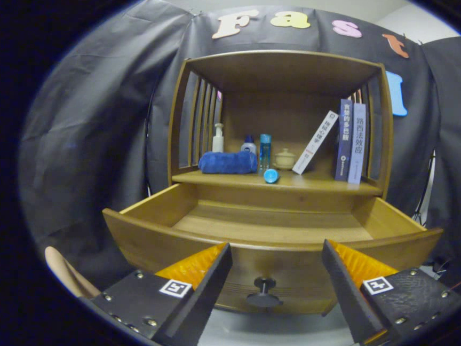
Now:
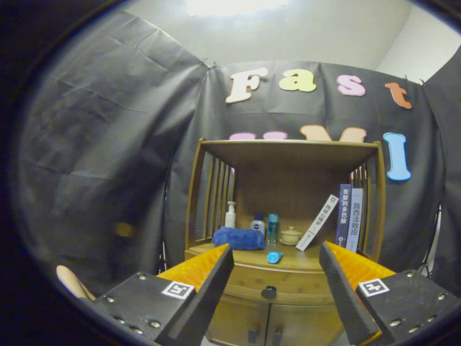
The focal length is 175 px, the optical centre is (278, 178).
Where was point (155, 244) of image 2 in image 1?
[138, 189]
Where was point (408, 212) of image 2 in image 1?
[405, 150]
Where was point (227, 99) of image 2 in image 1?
[214, 36]
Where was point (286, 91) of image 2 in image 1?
[278, 27]
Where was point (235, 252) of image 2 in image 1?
[225, 177]
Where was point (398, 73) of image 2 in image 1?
[396, 30]
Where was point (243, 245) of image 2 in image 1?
[234, 168]
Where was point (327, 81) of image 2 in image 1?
[322, 23]
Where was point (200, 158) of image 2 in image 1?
[184, 78]
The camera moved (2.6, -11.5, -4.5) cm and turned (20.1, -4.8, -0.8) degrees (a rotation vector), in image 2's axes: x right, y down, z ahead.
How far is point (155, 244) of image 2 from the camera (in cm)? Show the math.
In image 1: (138, 189)
Lens distortion: too large to triangulate
Estimated depth: about 64.4 cm
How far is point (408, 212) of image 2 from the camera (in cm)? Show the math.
In image 1: (405, 150)
Lens distortion: too large to triangulate
Estimated depth: about 70.0 cm
